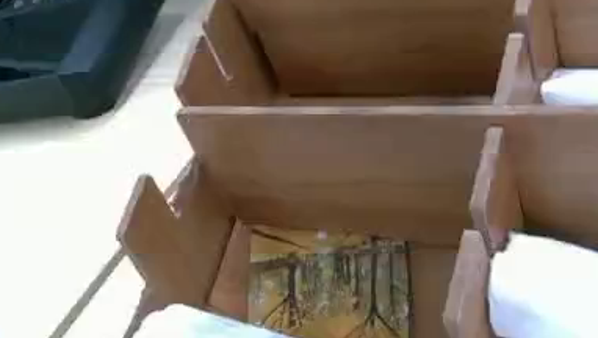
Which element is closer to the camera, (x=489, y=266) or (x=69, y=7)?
(x=489, y=266)

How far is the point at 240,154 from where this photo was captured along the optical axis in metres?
0.213

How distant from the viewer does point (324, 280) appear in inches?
8.48

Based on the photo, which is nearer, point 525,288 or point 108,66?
point 525,288

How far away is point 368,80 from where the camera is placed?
23.0cm

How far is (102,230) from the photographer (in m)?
0.344

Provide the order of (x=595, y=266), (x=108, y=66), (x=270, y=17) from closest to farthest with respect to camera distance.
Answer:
(x=595, y=266) < (x=270, y=17) < (x=108, y=66)

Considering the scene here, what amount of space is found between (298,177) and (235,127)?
0.024 m

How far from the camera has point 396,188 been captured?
0.636ft

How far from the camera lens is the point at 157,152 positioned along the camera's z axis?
38.3 cm

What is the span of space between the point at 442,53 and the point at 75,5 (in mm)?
324

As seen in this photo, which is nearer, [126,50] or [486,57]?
[486,57]

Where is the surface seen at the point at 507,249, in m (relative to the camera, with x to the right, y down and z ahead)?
(0.047, 0.018, 0.165)

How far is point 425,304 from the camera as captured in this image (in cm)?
19.9

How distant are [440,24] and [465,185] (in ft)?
0.168

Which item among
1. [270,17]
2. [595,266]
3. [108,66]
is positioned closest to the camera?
[595,266]

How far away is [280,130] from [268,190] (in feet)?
0.097

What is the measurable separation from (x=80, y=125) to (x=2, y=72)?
0.073 meters

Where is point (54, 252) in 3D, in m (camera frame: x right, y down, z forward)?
(-0.126, 0.043, 0.342)

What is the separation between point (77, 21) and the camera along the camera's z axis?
444 millimetres

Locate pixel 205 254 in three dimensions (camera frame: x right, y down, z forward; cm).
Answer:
(-3.2, 2.8, 22.9)

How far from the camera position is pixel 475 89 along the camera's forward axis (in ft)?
0.711

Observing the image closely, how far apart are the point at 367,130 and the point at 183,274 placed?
8.1 centimetres
